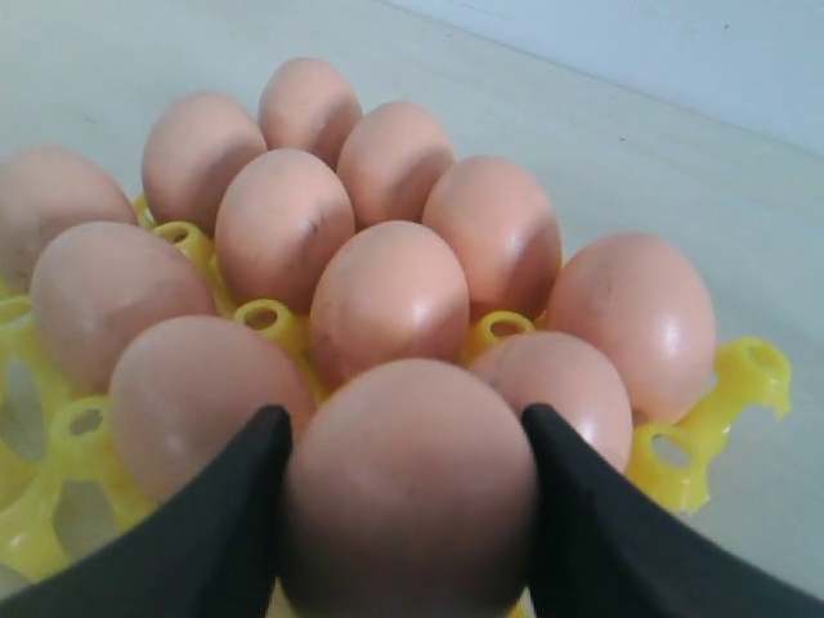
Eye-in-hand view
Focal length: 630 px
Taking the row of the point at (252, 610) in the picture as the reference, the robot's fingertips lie above it.
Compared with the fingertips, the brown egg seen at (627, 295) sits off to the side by 2.1in right.
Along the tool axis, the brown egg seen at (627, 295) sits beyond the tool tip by 1.6in.
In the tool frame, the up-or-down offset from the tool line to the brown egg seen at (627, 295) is 0.6in up.
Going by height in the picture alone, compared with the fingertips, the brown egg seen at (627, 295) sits higher.
